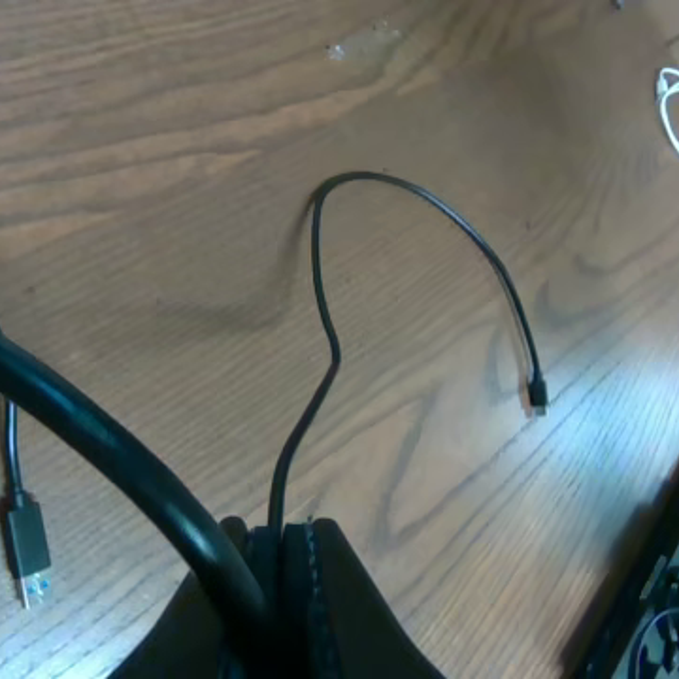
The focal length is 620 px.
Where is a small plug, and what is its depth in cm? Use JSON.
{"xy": [27, 553], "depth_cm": 24.8}
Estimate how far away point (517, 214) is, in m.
0.489
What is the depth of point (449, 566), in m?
0.364
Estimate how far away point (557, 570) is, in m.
0.411
